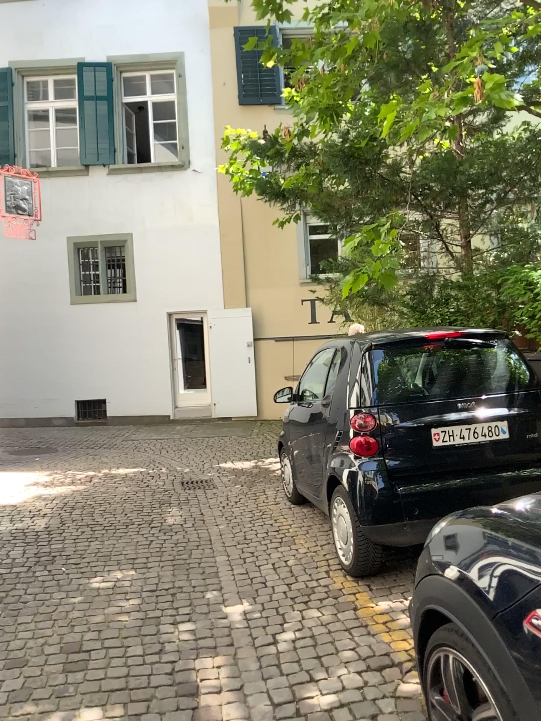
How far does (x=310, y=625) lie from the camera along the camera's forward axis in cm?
313

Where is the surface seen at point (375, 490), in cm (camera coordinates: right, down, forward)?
(60, 77, 350)

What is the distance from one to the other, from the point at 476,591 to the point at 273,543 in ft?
9.76

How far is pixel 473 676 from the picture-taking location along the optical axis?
1672mm

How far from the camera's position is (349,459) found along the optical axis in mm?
3771

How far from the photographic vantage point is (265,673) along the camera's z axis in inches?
107

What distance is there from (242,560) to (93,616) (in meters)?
1.17

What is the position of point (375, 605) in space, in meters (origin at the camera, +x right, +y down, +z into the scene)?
(0.57, 1.36, 3.31)

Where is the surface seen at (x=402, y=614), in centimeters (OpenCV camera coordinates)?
(69, 135, 317)

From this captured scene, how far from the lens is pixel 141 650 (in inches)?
116

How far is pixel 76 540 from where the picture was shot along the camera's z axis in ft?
15.3

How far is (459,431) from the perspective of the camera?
3.67 meters

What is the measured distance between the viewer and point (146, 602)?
139 inches

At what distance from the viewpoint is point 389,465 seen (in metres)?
3.55
